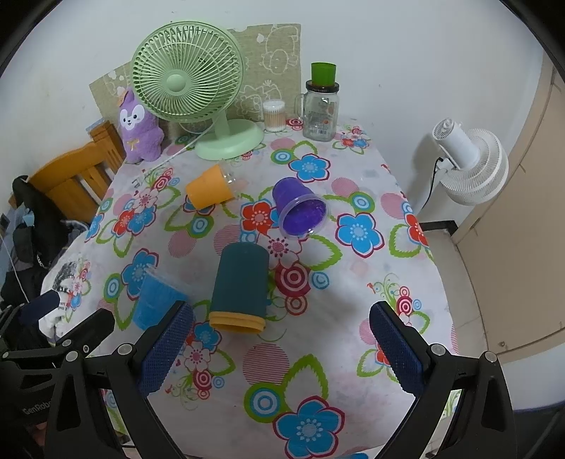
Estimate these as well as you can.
<question>Width of the orange cup please.</question>
<answer>About 5.9 cm</answer>
<question>How far back from the lens is the orange cup?</question>
<answer>About 33.7 cm</answer>
